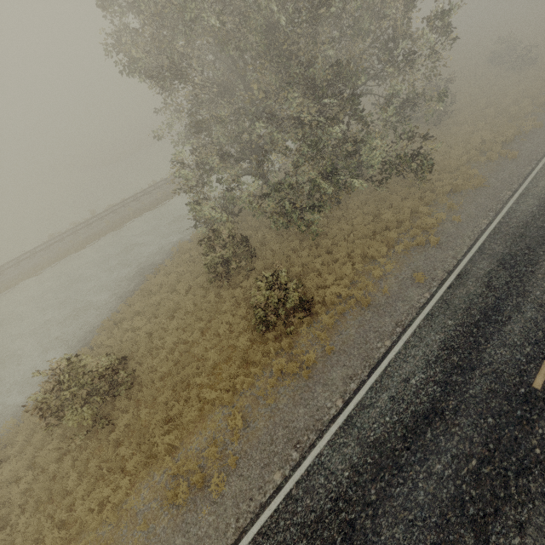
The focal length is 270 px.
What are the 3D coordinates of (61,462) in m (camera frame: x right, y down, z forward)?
(-8.28, 7.48, 10.70)

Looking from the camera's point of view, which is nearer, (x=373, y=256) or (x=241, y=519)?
(x=241, y=519)

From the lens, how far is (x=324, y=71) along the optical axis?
35.0 feet

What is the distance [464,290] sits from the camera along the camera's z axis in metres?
11.0

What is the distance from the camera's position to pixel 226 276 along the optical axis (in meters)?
16.0

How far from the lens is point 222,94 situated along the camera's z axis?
13.6 m

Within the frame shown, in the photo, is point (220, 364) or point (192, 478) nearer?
point (192, 478)

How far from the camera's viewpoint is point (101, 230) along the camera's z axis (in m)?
27.6

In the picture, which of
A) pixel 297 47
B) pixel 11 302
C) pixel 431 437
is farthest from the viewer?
pixel 11 302

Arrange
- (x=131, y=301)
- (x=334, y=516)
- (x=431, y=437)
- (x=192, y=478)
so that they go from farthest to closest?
1. (x=131, y=301)
2. (x=192, y=478)
3. (x=431, y=437)
4. (x=334, y=516)

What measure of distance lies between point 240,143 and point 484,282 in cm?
1377

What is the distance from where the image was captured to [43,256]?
26.2 metres

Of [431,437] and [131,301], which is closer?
[431,437]

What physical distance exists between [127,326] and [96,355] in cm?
208

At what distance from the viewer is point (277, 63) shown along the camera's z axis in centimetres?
1098

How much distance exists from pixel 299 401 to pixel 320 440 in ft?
4.89

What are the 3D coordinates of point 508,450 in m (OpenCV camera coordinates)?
(6.15, 4.62, 7.10)
